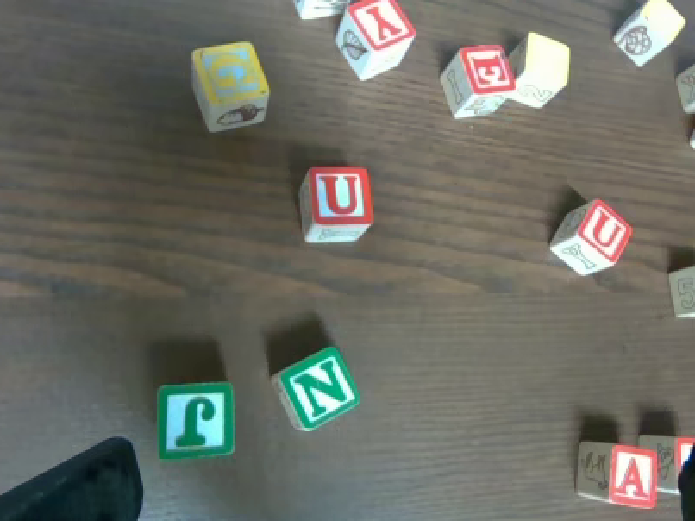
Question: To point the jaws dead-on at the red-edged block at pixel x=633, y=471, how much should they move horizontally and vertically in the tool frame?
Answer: 12.3 cm right, then 15.5 cm down

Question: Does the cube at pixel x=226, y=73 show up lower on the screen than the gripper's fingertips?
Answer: No

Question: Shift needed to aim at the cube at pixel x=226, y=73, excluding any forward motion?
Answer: 8.7 cm left, then 4.0 cm up

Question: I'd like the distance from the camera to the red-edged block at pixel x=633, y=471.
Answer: Approximately 29.9 cm

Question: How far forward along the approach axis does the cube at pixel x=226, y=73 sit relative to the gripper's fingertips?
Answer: Approximately 21.6 cm

